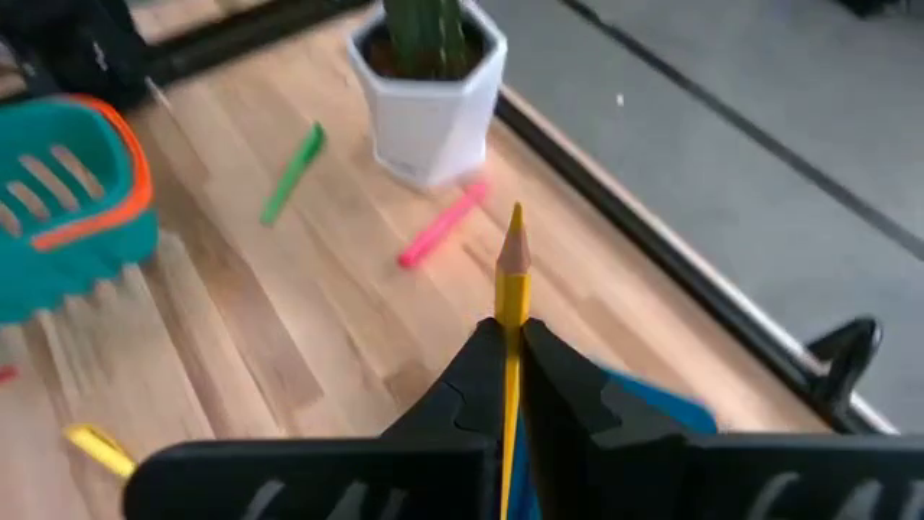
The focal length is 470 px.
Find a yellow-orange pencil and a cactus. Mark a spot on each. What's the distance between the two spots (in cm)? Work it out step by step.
Yellow-orange pencil: pixel (511, 275), depth ~ 9.7 cm
Cactus: pixel (422, 20), depth ~ 37.5 cm
Offset across the image ~ 20.1 cm
Depth offset = 37.5 - 9.7 = 27.8 cm
Straight-line distance = sqrt(offset across the image**2 + depth offset**2) = sqrt(20.1**2 + 27.8**2) = 34.3 cm
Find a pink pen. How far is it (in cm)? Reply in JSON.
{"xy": [438, 230], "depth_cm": 47.0}
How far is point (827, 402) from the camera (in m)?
0.394
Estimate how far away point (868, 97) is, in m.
1.935
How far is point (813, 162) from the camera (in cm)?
174.2
